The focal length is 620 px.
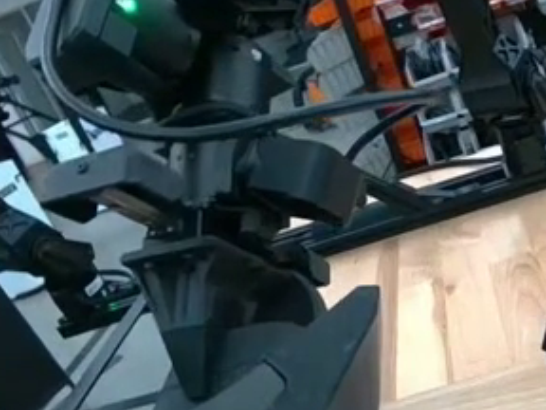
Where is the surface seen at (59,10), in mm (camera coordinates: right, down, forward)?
(-102, -96, 329)

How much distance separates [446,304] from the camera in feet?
1.81

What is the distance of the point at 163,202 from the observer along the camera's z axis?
292 mm

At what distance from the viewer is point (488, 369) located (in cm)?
45.1

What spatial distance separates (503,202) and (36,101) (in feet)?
12.53

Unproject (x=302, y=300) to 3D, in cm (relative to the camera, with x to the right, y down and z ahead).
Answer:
(1.8, 5.5, 35.7)

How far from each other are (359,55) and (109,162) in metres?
2.45

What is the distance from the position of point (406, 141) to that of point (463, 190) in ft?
6.26

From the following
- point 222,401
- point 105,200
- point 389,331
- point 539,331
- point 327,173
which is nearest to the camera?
point 222,401

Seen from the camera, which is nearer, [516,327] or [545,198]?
[516,327]

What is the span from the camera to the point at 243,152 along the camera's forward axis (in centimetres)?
33.0

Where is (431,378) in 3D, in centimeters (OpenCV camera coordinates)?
(12.5, 13.8, 47.3)

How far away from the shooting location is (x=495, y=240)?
0.61 metres

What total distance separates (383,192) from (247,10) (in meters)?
0.39

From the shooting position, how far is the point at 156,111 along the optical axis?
0.35 m

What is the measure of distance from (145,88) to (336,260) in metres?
0.43

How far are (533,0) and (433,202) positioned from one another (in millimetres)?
1668

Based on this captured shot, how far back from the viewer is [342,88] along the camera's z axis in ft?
8.98

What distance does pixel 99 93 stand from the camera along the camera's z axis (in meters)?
0.35

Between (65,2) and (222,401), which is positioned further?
(65,2)

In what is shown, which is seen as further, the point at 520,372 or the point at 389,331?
the point at 389,331

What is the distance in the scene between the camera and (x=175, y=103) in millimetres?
357

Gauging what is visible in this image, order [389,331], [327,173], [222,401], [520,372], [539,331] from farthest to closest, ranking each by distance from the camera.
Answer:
[389,331], [539,331], [520,372], [327,173], [222,401]
